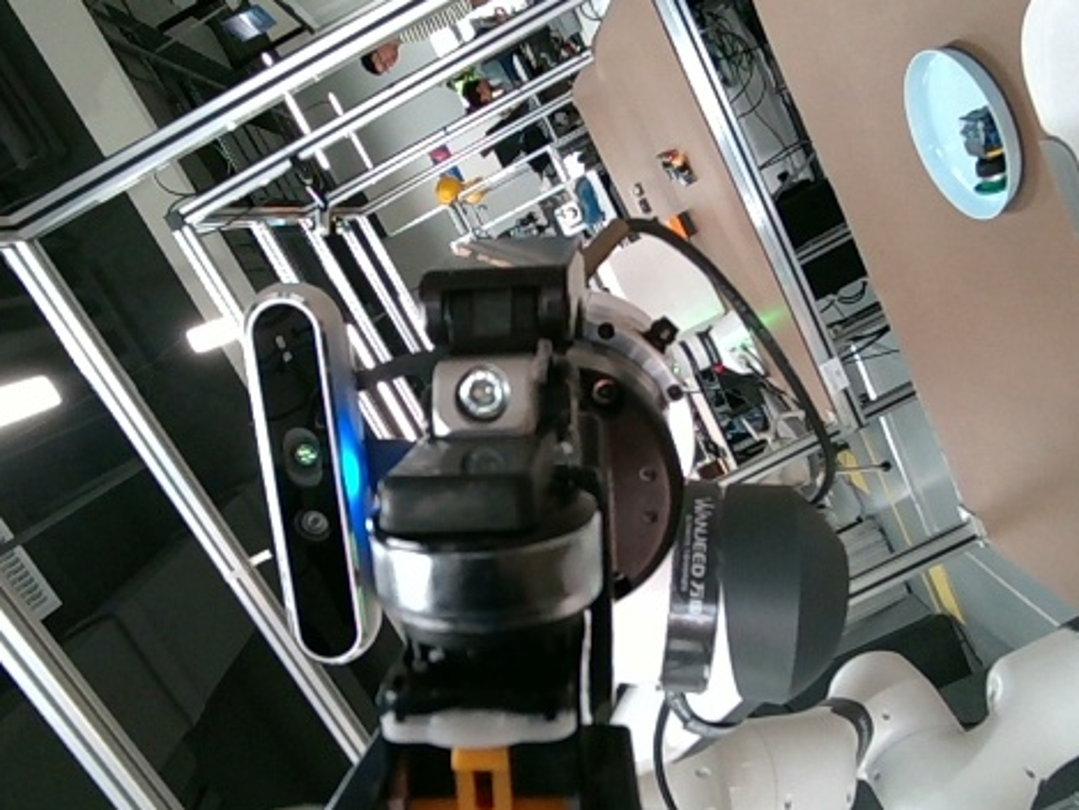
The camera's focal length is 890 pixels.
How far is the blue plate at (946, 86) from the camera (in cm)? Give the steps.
True span ≈ 17.8 cm
Edge pixels: (936, 49), (992, 217)
Span in the image = √((992 - 936)² + (217 - 49)²) = 177 px
Distance = focal length × true span / span in the image = 890 × 17.8 / 177 = 89.5 cm
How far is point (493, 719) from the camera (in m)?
0.125
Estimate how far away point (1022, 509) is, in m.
1.281
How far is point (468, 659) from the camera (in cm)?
12.9
